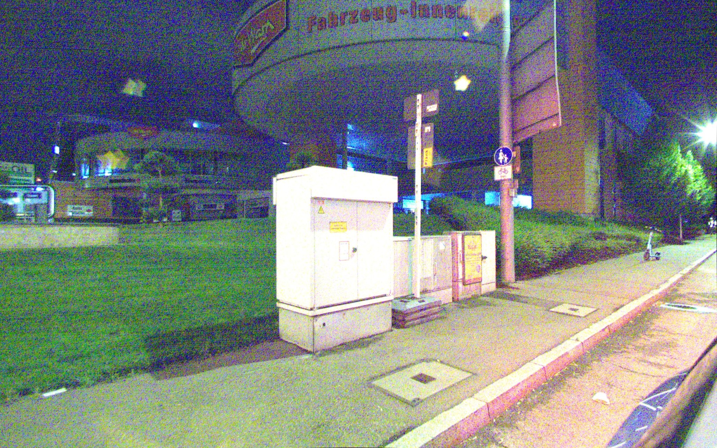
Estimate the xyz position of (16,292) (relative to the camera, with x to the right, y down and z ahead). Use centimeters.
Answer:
(-405, 84, 446)

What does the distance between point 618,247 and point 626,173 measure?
25.1 metres

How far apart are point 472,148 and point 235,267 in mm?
48334

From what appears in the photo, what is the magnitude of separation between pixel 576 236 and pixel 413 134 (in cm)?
1069

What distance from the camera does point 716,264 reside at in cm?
1298

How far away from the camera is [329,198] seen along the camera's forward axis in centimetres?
404

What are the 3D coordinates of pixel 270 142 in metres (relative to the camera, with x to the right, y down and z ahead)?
(-12.02, -10.81, 53.75)

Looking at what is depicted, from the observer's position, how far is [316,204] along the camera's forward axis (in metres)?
3.93

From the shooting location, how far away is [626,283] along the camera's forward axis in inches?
323

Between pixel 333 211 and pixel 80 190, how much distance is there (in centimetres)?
6367

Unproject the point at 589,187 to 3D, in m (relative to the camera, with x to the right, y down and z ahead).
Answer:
(15.18, -1.99, 23.86)

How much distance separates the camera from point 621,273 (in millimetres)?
9648

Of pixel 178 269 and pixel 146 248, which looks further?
pixel 146 248

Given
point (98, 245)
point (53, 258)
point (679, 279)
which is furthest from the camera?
point (679, 279)

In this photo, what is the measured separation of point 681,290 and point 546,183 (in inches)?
744

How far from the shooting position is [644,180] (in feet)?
94.6

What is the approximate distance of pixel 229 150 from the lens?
164 ft

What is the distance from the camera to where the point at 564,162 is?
2474 centimetres

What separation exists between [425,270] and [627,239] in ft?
59.1

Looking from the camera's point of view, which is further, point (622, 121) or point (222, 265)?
point (622, 121)

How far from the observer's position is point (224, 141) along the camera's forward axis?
163 ft

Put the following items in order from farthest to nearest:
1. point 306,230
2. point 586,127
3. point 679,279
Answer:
point 586,127, point 679,279, point 306,230

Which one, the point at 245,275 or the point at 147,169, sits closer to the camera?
the point at 245,275
